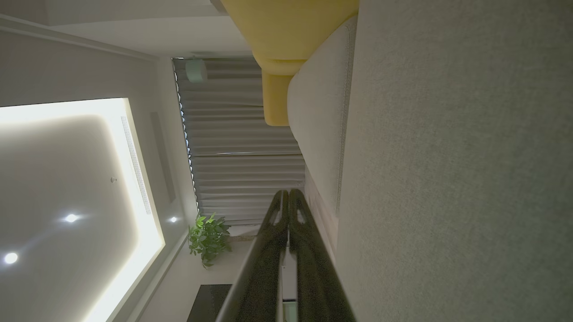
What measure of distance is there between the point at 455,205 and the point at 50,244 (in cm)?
287.1

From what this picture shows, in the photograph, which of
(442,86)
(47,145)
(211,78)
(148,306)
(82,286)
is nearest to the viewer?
(442,86)

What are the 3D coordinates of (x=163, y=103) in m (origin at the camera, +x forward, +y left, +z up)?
(3.440, 1.947, 1.199)

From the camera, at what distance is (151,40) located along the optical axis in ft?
7.051

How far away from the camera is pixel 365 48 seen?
29.5 cm

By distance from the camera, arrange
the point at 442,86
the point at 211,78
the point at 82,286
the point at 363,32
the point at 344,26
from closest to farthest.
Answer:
the point at 442,86 → the point at 363,32 → the point at 344,26 → the point at 82,286 → the point at 211,78

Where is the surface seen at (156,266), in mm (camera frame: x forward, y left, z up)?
(3210, 1927, -1294)

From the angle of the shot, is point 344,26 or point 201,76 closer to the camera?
point 344,26

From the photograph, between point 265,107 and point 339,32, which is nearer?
point 339,32

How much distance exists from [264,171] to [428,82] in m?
3.835

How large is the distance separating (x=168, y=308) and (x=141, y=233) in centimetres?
112.6

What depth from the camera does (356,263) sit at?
0.320m

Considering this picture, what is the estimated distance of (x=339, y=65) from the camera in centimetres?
53.2

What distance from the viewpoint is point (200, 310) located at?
2599 mm

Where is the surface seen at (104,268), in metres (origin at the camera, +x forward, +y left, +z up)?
(2.477, 2.100, -1.030)

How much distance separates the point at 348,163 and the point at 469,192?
0.238 metres

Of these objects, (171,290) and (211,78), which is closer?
(171,290)

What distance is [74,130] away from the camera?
208.7 centimetres

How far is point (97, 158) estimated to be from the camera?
2.384 m

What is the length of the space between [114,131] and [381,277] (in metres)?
3.260

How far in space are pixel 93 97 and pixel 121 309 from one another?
2.390m

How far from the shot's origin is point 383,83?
239 mm

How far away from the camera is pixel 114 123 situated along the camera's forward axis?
2.583 m
